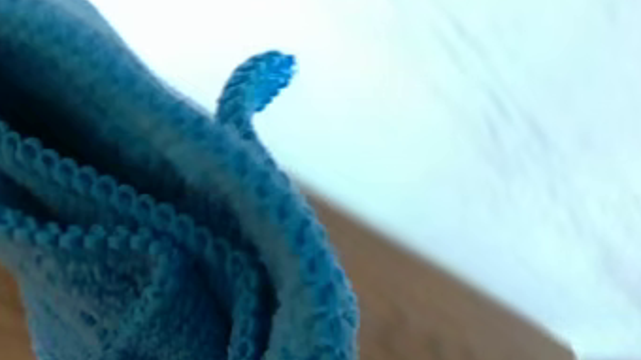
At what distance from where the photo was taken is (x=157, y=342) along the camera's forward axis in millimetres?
98

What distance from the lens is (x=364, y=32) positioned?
380 millimetres

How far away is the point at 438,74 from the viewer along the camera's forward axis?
41.5 centimetres

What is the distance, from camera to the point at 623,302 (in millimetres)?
861

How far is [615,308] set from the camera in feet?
2.882

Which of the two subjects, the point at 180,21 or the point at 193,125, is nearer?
the point at 193,125

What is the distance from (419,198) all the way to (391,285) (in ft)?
0.277

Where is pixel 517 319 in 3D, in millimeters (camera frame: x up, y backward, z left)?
(-184, -824, -254)

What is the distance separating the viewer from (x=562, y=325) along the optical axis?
950mm

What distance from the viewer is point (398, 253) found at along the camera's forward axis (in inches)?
23.57

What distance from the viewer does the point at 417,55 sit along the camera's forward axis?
39.8 cm

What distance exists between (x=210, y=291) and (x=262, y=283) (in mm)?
11

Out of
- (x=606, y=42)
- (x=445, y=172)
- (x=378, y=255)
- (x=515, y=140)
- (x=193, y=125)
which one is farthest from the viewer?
(x=378, y=255)

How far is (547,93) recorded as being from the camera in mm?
436

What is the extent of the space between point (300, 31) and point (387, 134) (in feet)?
0.411

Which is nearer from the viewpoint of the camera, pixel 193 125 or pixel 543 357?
pixel 193 125

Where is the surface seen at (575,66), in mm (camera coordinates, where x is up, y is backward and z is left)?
(70, -414, -158)

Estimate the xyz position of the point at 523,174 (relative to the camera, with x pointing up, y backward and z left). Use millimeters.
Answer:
(3, -530, -164)

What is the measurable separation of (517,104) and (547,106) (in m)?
0.022

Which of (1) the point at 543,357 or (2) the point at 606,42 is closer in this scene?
(2) the point at 606,42

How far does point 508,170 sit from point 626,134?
87mm

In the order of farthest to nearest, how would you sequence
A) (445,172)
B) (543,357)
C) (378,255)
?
(543,357) > (378,255) > (445,172)

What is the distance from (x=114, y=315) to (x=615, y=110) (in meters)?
0.434
